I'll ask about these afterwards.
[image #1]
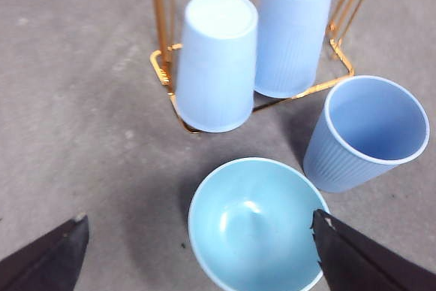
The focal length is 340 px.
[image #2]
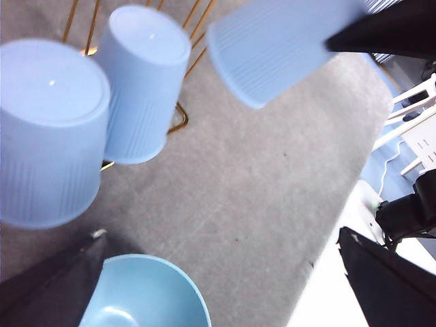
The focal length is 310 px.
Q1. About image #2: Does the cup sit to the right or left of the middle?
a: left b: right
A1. a: left

